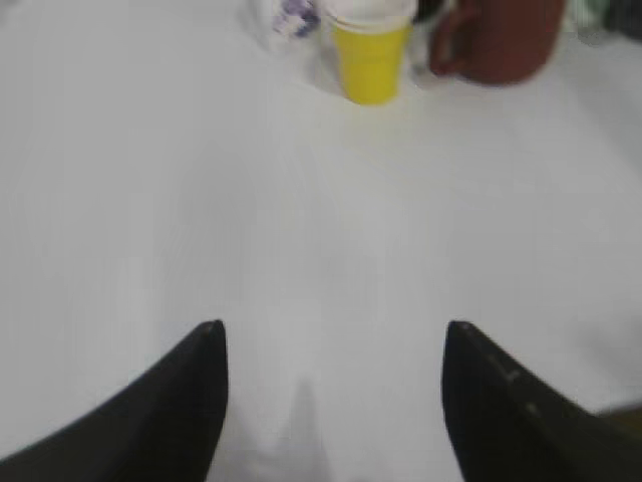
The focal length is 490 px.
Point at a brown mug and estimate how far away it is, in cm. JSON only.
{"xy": [499, 41], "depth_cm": 39.9}
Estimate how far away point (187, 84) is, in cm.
46.4
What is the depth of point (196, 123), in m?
0.430
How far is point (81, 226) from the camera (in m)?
0.366
